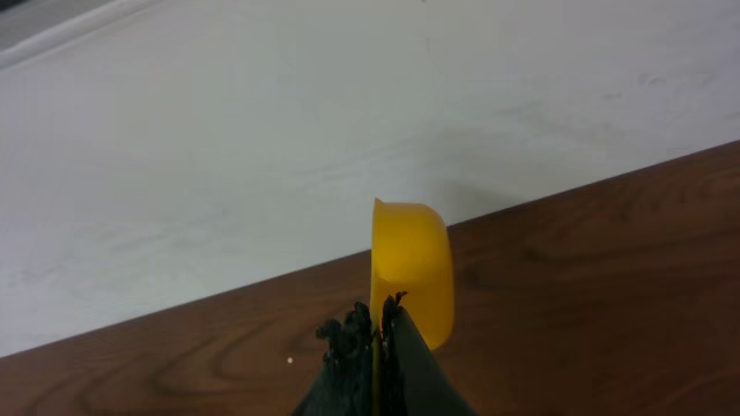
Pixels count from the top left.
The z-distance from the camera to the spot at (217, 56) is 31.4cm.
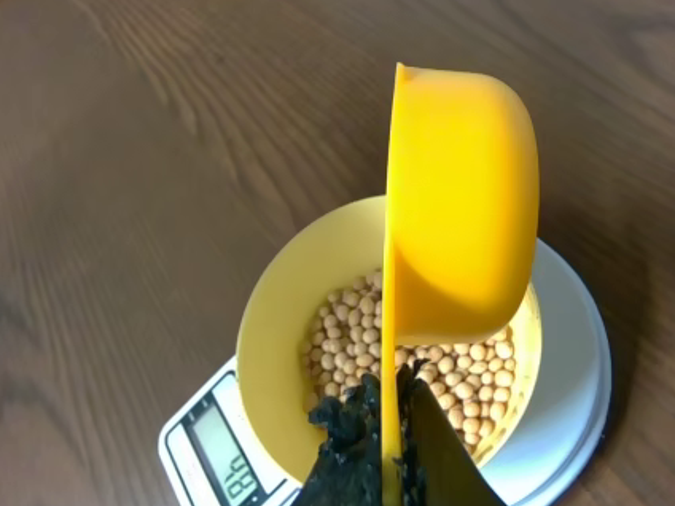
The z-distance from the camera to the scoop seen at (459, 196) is 9.8cm.
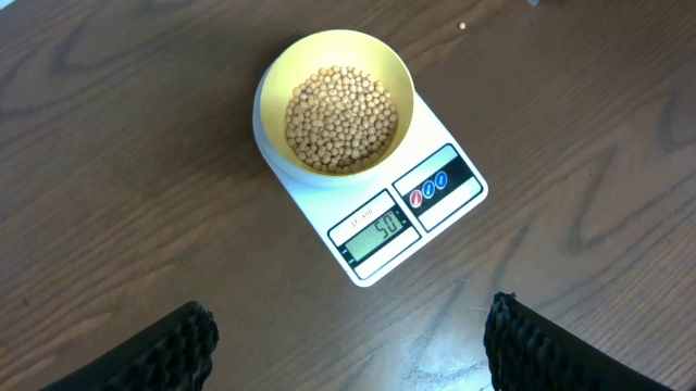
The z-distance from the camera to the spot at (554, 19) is 36.7cm.
